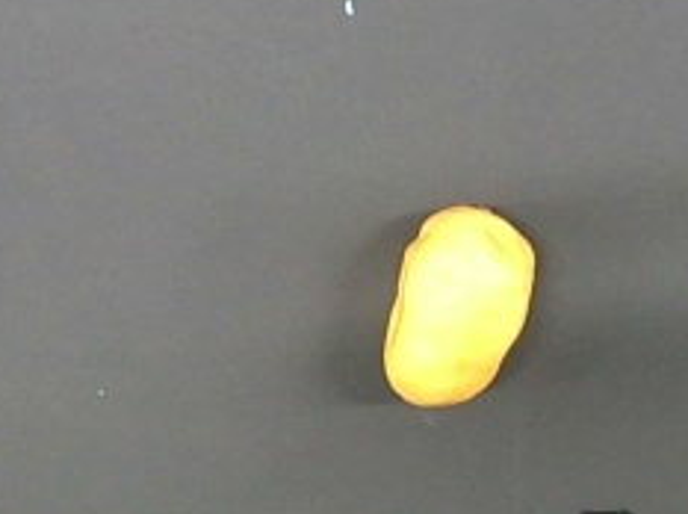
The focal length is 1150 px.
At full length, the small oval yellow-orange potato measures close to 3.5 in.
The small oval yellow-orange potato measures 2.2 in across.
